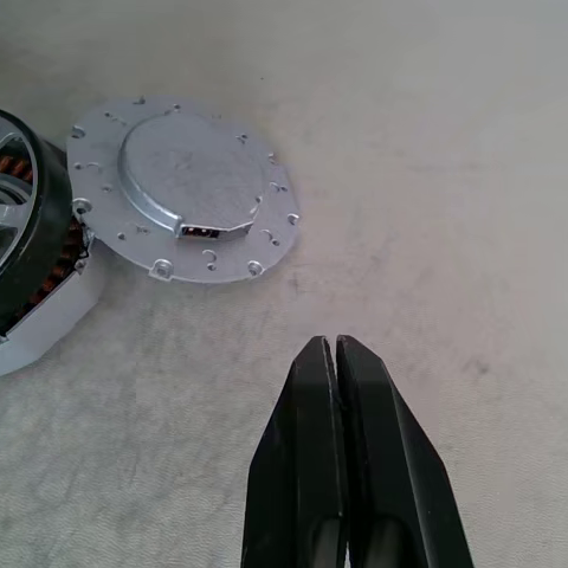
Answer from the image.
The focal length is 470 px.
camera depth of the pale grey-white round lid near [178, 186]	17.6 centimetres
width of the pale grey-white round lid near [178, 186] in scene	9.1 centimetres
